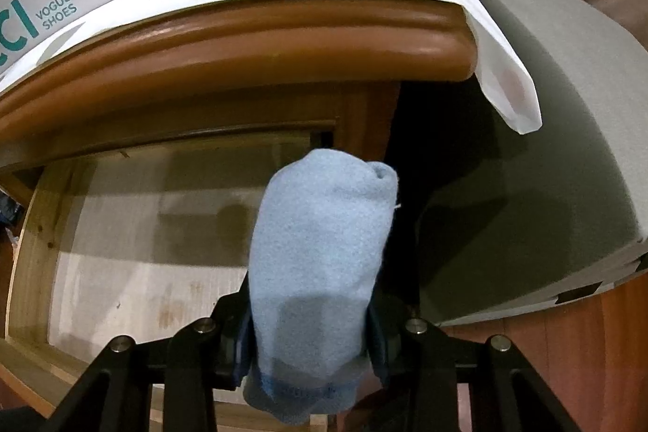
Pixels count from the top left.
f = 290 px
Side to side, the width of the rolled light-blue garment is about 1.6in.
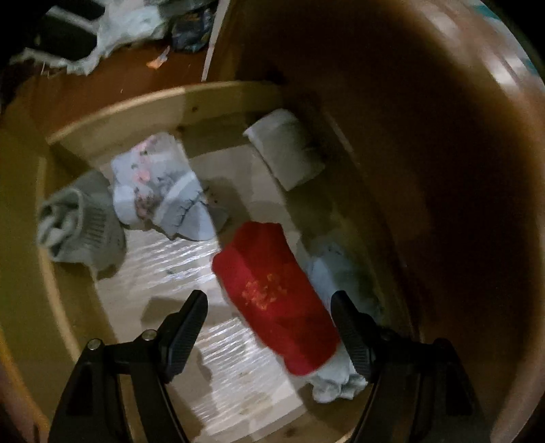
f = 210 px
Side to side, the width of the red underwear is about 2.6in.
